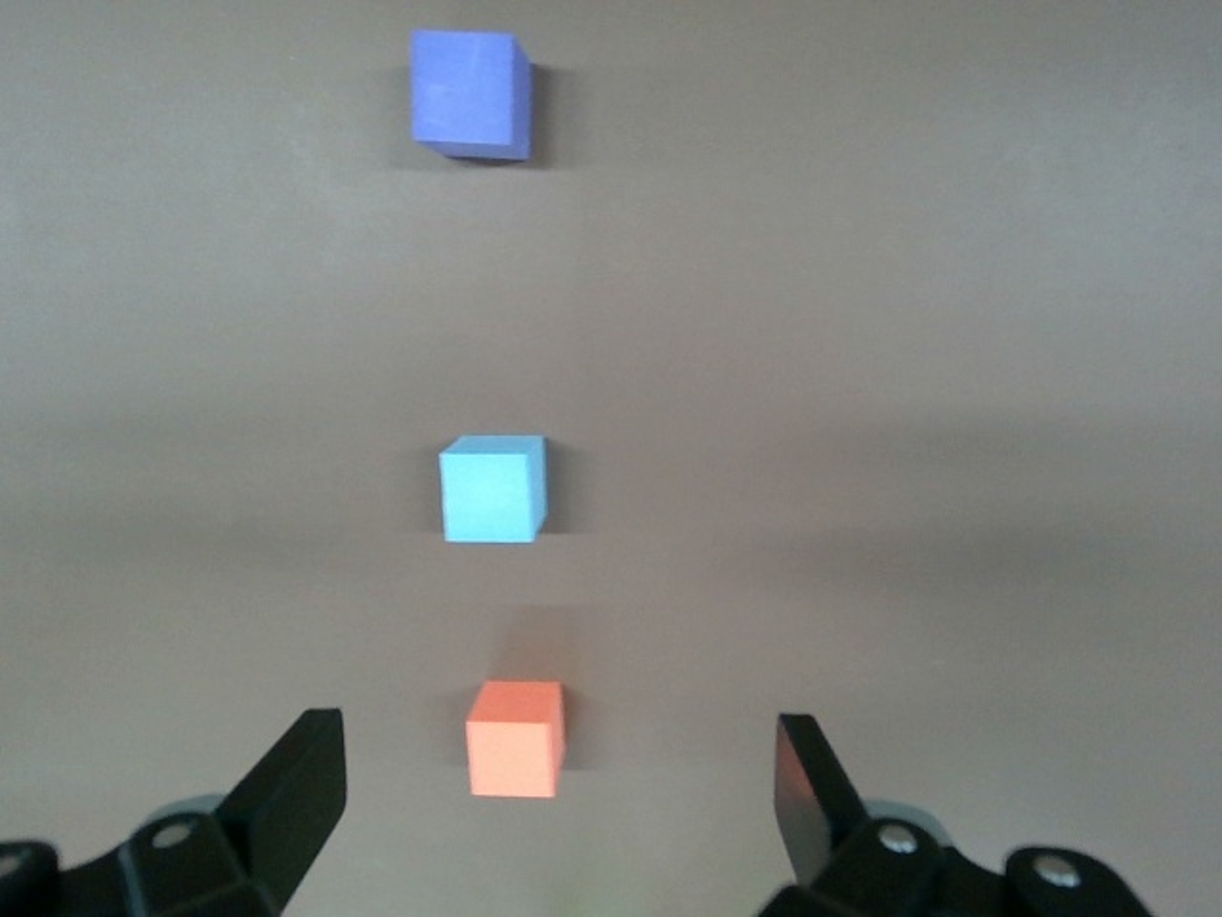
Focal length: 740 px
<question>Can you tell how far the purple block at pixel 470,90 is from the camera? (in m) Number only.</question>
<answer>0.426</answer>
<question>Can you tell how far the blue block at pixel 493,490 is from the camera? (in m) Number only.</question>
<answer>0.483</answer>
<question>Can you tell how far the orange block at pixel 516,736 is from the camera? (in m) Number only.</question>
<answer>0.536</answer>
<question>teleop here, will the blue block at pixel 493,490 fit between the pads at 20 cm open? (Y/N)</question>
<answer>Y</answer>
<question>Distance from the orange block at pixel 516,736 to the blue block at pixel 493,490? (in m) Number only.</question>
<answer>0.189</answer>
